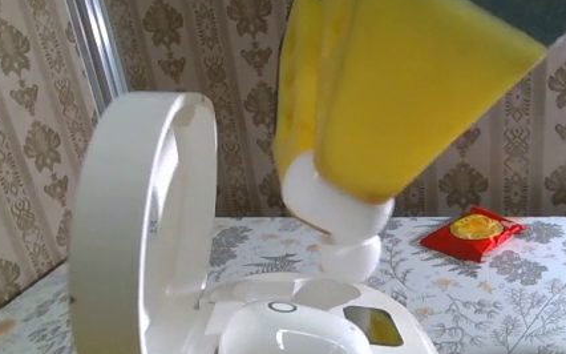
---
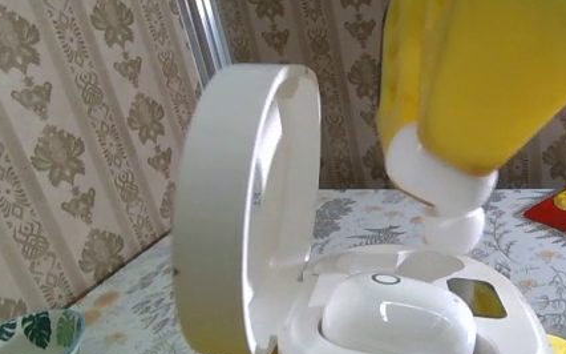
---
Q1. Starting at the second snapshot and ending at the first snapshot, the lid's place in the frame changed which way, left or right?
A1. Left.

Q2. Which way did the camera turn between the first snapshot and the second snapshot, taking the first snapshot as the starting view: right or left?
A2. Left.

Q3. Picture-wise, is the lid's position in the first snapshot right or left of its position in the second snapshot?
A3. Left.

